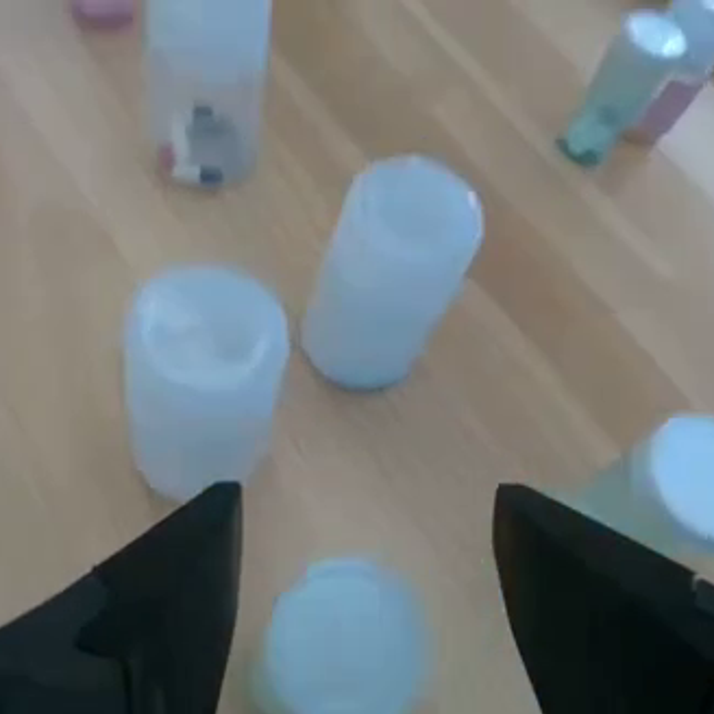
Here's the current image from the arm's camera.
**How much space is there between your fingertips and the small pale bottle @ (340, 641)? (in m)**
0.023

